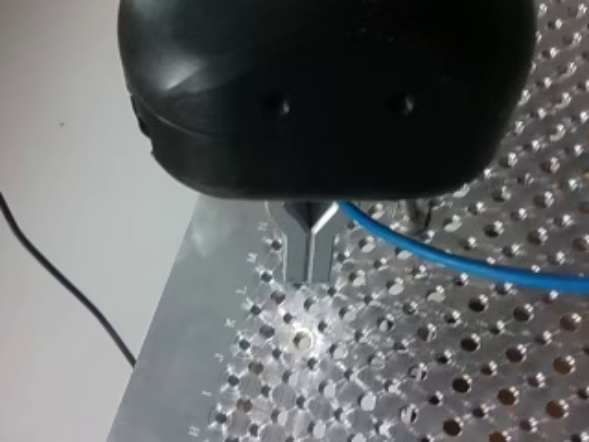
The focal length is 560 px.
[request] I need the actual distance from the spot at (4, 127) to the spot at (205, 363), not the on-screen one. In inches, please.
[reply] about 46.8 in
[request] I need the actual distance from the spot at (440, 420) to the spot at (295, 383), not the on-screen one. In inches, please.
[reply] about 2.8 in
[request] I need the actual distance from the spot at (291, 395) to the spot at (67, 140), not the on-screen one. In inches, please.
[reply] about 42.4 in
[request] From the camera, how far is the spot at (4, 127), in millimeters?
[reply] about 1272 mm
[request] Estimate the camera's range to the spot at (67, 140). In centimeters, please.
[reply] about 120.5 cm
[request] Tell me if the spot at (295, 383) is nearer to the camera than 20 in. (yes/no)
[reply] yes
